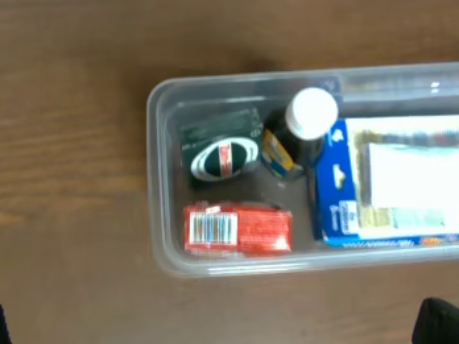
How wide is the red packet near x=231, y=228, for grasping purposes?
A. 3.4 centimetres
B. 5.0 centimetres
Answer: A
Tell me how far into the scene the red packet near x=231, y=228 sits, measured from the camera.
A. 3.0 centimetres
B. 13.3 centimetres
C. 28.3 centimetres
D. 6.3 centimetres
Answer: C
